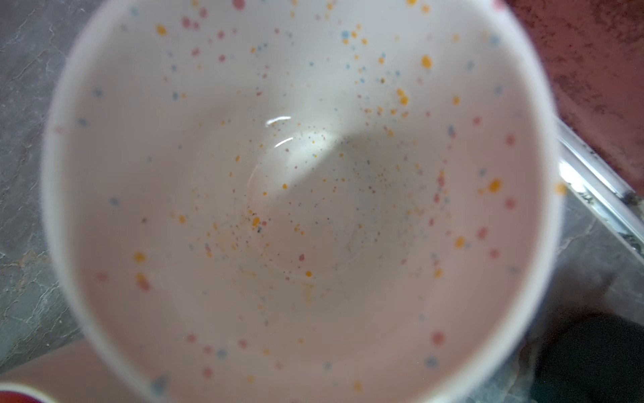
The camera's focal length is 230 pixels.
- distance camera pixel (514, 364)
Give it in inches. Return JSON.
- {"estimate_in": 5.8}
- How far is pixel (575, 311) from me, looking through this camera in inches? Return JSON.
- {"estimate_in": 5.9}
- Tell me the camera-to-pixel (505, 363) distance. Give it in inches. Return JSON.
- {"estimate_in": 5.9}
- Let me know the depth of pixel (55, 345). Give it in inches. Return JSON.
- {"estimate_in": 6.8}
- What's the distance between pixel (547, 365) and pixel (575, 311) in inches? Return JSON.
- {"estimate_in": 1.6}
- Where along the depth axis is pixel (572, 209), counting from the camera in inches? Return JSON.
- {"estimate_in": 6.2}
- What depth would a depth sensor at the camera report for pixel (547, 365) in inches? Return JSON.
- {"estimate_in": 5.5}
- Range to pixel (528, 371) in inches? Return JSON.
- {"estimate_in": 5.8}
